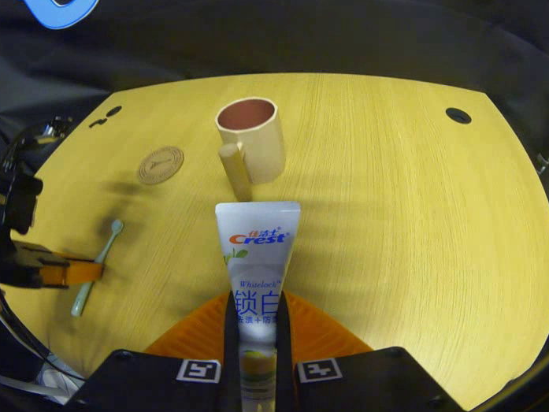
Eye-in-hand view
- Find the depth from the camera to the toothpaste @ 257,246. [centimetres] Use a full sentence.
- The estimated depth of the toothpaste @ 257,246 from the camera is 12.6 cm.
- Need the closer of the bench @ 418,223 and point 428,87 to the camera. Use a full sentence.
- Depth-wise, of the bench @ 418,223 and point 428,87, the nearer is the bench @ 418,223.
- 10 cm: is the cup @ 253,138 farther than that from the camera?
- yes
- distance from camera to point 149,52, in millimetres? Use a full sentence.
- Point 149,52 has a depth from the camera of 473 mm.
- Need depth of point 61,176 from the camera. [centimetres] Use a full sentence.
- Relative to the camera, point 61,176 sits at a depth of 44.5 cm.
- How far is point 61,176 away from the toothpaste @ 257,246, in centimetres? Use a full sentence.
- The distance of point 61,176 from the toothpaste @ 257,246 is about 59.9 cm.
